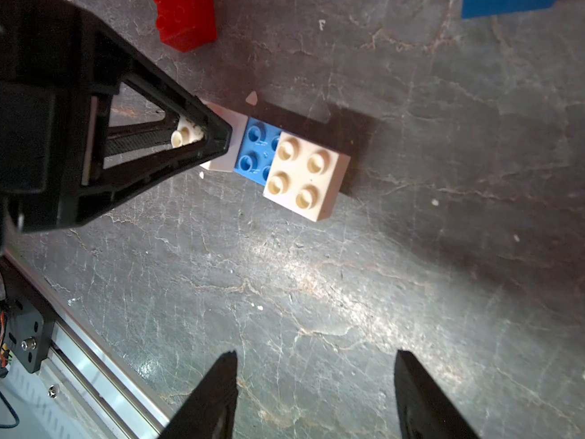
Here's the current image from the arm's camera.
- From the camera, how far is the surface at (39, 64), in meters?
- 0.086 meters.
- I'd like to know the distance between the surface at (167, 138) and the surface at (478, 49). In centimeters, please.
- 16.8 centimeters.
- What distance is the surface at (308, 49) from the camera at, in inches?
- 6.8 inches.
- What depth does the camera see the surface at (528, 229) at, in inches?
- 5.2 inches.
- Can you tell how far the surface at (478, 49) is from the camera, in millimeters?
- 134 millimeters.
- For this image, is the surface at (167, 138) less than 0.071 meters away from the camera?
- No.
